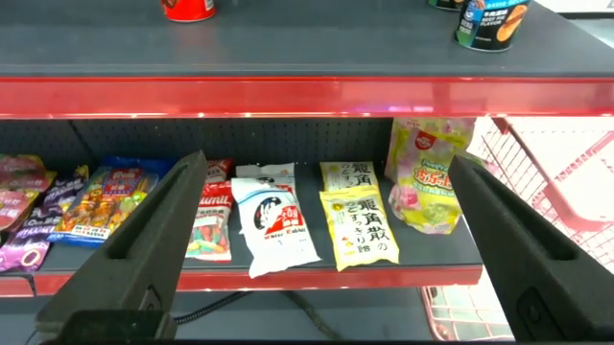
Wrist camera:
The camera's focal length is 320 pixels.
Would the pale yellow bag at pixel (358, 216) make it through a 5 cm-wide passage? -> No.
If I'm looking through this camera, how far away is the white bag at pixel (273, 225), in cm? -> 58 cm.
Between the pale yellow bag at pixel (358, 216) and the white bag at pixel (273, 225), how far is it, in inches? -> 7 in.
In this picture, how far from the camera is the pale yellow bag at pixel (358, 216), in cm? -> 63 cm.
